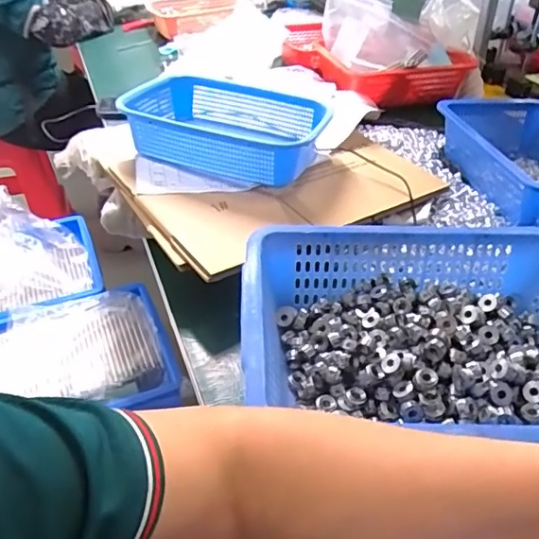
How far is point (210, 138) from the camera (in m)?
0.77
